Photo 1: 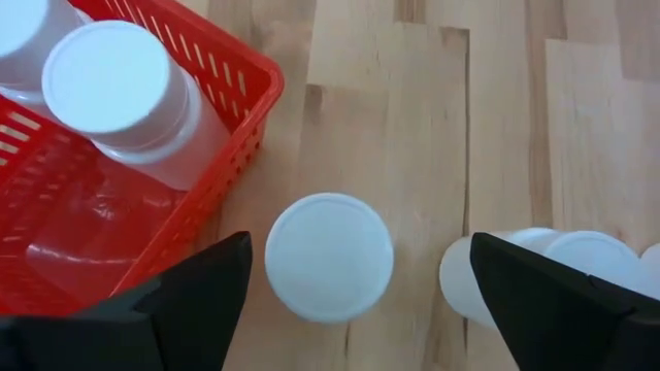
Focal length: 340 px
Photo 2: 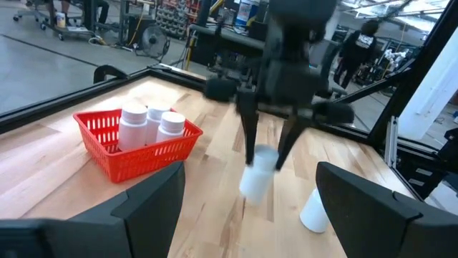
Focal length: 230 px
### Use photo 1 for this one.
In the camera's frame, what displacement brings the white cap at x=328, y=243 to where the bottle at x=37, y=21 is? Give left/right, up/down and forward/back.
Left: 0.085 meters; up: 0.064 meters; forward: 0.005 meters

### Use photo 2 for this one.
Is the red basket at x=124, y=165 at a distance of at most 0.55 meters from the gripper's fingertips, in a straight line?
Yes

